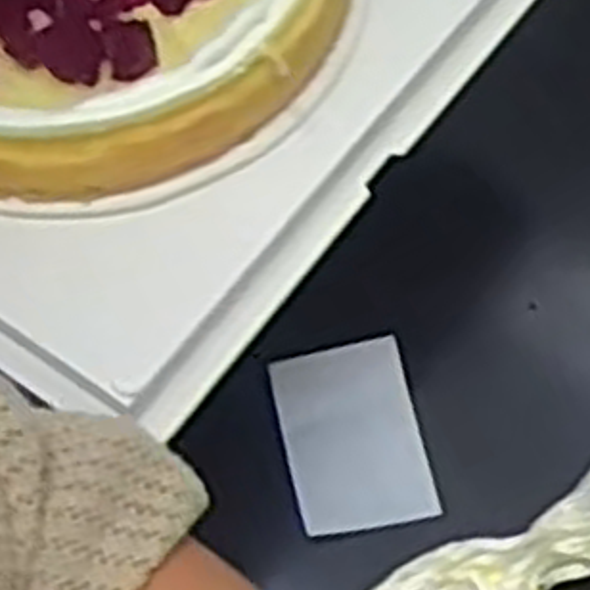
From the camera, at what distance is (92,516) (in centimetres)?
40.5

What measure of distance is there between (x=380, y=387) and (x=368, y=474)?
0.151 ft

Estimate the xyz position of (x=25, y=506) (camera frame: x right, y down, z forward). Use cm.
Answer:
(-7.6, 6.0, 39.8)

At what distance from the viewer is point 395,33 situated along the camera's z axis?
634 mm

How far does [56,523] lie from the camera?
1.312 ft

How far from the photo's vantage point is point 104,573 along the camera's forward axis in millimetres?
398

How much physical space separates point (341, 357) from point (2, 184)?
20.4 centimetres

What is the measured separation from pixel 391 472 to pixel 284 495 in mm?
55

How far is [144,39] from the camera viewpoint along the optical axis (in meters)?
0.577

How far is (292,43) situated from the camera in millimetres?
571

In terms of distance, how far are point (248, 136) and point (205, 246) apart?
0.171 ft

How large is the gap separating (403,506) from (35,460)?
0.305m

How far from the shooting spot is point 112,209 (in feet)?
1.963

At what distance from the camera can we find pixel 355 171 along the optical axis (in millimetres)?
603

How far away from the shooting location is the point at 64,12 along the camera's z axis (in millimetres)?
586

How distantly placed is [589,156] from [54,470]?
0.750m

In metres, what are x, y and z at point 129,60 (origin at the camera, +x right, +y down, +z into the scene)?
(-0.068, -0.098, 0.576)

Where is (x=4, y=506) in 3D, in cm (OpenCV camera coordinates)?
(-8.1, 5.9, 39.3)
